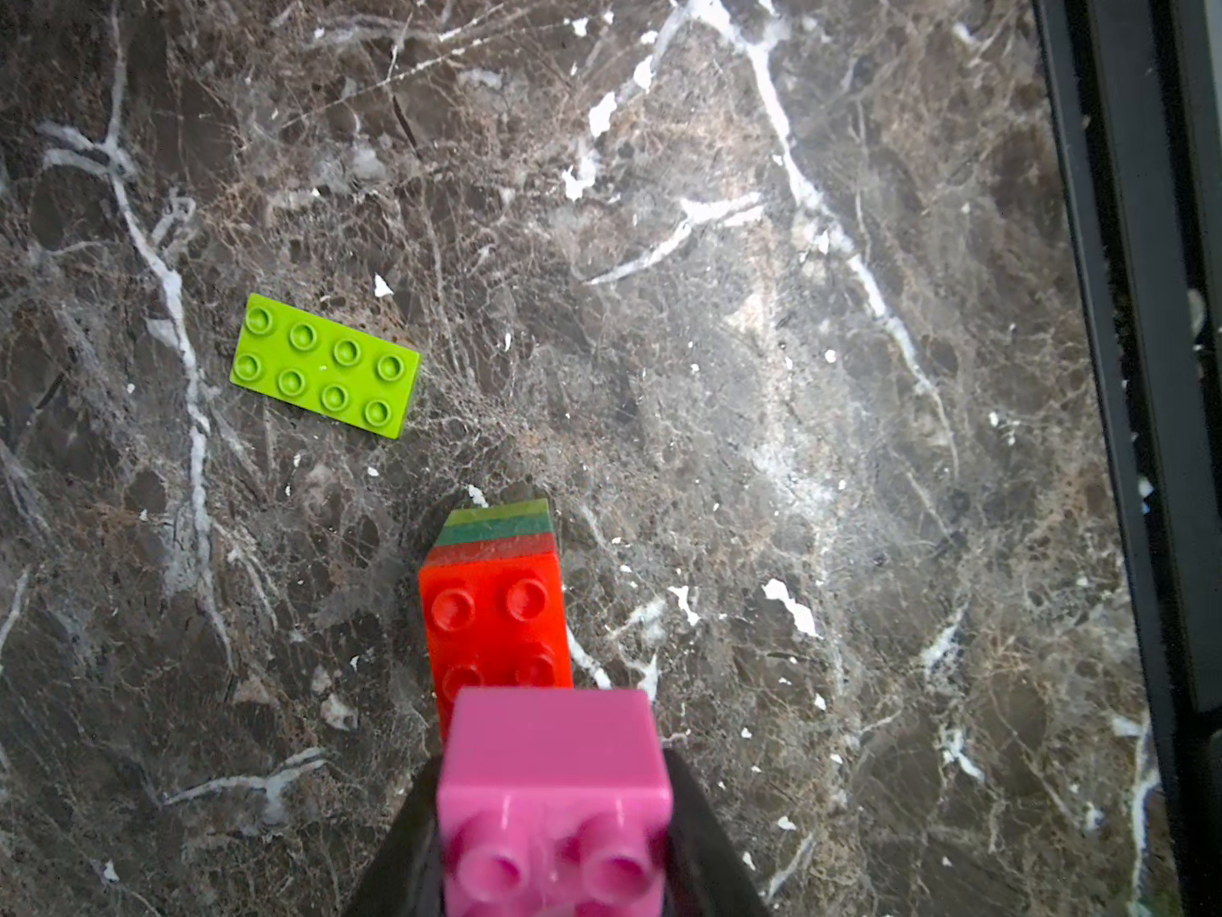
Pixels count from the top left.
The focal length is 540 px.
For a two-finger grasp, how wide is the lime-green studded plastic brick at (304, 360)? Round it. Around 3cm.
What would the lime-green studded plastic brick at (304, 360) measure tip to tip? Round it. Around 6cm.
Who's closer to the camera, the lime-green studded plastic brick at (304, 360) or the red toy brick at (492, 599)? The red toy brick.
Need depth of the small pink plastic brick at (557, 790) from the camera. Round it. Around 7cm.
